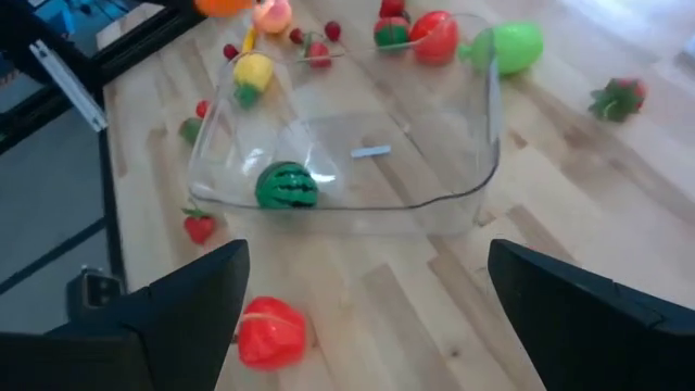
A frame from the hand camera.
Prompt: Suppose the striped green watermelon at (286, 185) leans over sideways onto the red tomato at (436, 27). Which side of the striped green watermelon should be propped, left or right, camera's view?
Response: right

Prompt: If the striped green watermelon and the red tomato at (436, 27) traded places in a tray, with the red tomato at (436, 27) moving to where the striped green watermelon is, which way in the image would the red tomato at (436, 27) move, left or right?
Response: left

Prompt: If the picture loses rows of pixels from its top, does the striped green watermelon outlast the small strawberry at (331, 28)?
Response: yes

